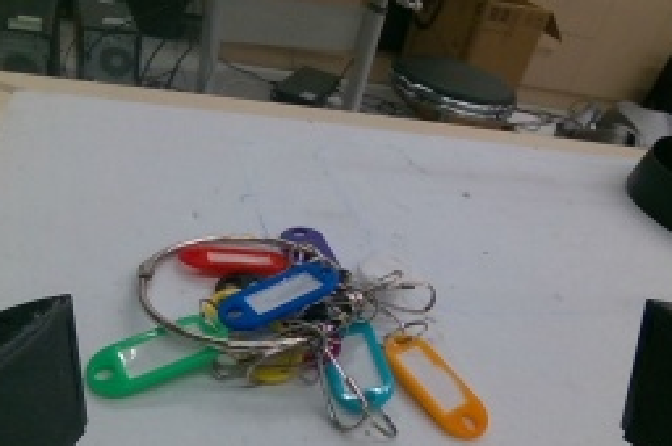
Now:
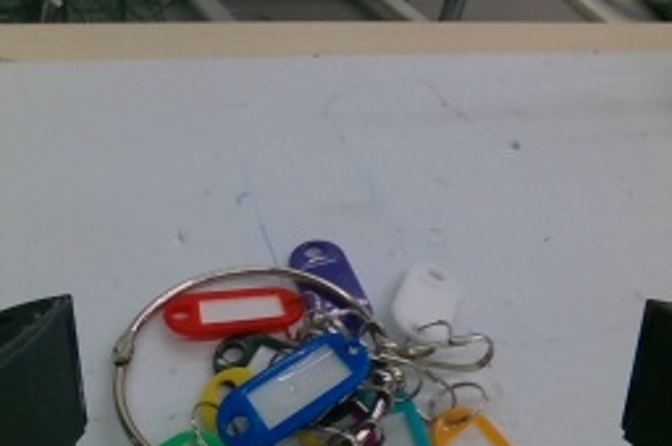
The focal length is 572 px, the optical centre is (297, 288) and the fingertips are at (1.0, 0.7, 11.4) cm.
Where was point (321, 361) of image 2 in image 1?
[300, 279]
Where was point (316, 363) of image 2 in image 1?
[296, 280]
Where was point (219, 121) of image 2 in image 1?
[229, 149]
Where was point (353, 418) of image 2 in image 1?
[322, 320]
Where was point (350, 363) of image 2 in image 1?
[322, 279]
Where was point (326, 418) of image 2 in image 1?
[302, 318]
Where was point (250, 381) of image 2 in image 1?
[245, 291]
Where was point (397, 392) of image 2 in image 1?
[358, 313]
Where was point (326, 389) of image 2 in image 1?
[303, 293]
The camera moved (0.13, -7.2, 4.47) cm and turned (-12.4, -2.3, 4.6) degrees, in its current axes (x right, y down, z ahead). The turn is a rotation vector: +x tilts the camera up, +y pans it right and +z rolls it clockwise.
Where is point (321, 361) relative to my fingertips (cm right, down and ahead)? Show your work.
Same point in image 1: (300, 279)
Lens distortion: small
Corrected for the turn = (300, 279) rotated by (12.4, 2.3, -4.6) degrees = (318, 152)
Parallax in y = 152 − 361 = -209 px
Pixels from centre = 152 − 288 = -136 px
Depth = (focal length × move down − pixels from centre × move ahead) ÷ parallax = (572 × (-7.2) − (-136) × 4.47) ÷ (-209) = (-4118.4 − (-607.92)) ÷ (-209) = -3510.48 ÷ (-209) = 16.8 cm
Right of the camera = (x − centre x) × depth ÷ focal length = (321 − 297) × 16.8 ÷ 572 = 0.7 cm
Down from the camera = (y − centre y) × depth ÷ focal length = (361 − 288) × 16.8 ÷ 572 = 2.1 cm
Offset = (right, down, depth) − fingertips = (0.7, 2.1, 16.8) − (1.0, 0.7, 11.4) = (-0.3, 1.4, 5.4) cm
Between the fingers? no
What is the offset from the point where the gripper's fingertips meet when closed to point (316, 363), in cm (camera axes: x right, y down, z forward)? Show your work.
Same point in image 1: (296, 280)
Lens distortion: small
Corrected for the turn = (296, 280) rotated by (12.4, 2.3, -4.6) degrees = (314, 153)
Parallax in y = 153 − 363 = -210 px
Pixels from centre = 153 − 288 = -135 px
Depth = (focal length × move down − pixels from centre × move ahead) ÷ parallax = (572 × (-7.2) − (-135) × 4.47) ÷ (-210) = (-4118.4 − (-603.45)) ÷ (-210) = -3514.95 ÷ (-210) = 16.7 cm
Right of the camera = (x − centre x) × depth ÷ focal length = (316 − 297) × 16.7 ÷ 572 = 0.6 cm
Down from the camera = (y − centre y) × depth ÷ focal length = (363 − 288) × 16.7 ÷ 572 = 2.2 cm
Offset = (right, down, depth) − fingertips = (0.6, 2.2, 16.7) − (1.0, 0.7, 11.4) = (-0.4, 1.5, 5.3) cm
Between the fingers? no
